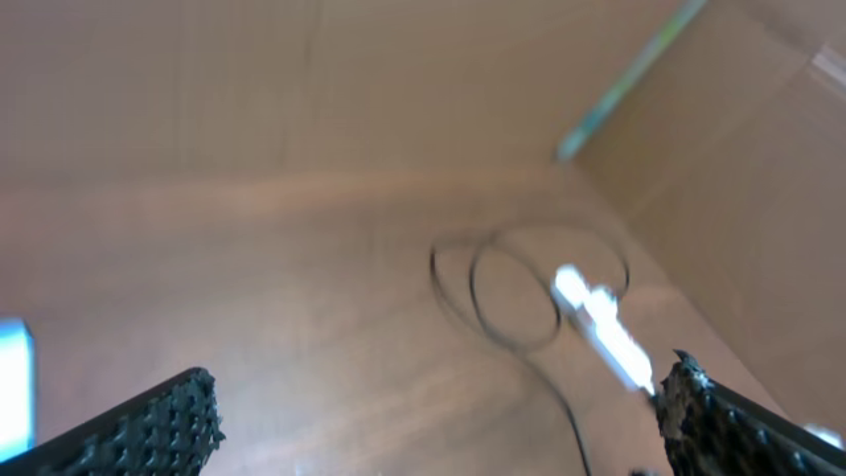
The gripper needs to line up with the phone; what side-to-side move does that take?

Left: 32.3 centimetres.

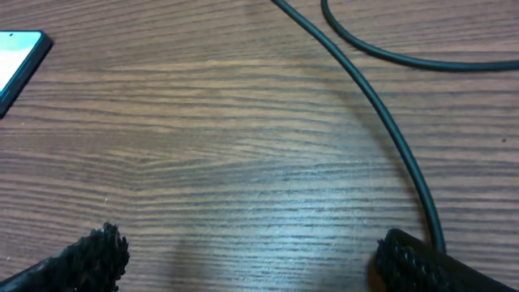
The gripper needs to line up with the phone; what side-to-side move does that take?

Left: 18.9 centimetres.

